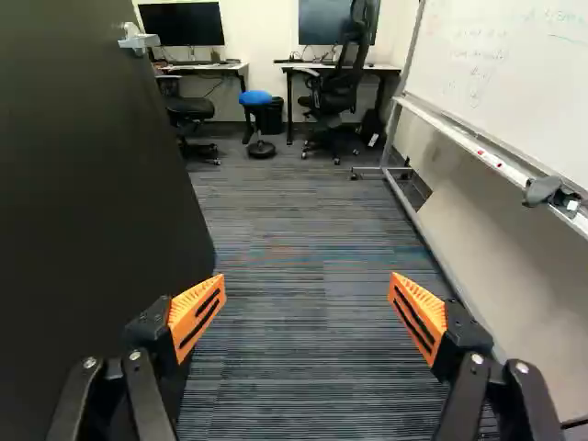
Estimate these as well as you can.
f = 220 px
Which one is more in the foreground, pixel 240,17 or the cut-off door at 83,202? cut-off door at 83,202
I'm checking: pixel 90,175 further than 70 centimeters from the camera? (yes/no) no
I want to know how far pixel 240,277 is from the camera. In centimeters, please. 119.8
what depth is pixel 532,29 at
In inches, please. 25.4
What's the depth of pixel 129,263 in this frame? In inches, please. 21.2
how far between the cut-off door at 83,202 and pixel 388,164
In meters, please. 2.316
